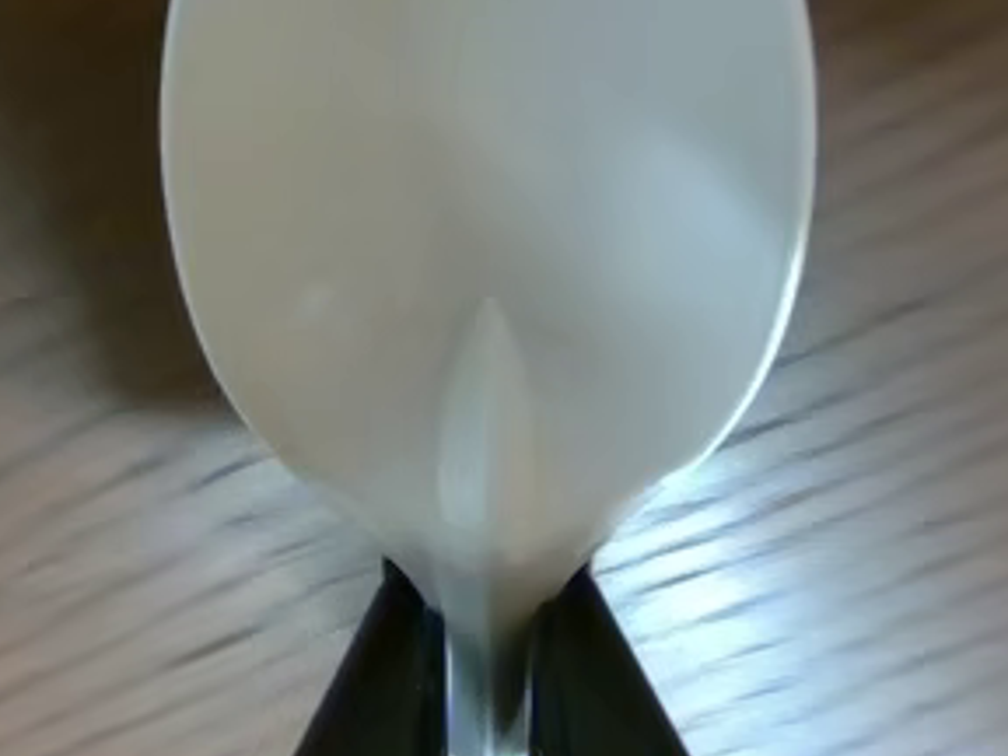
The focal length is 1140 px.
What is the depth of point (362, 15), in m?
0.067
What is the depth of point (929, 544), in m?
0.091
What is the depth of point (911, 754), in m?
0.102
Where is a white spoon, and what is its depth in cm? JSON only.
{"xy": [488, 117], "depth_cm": 6.8}
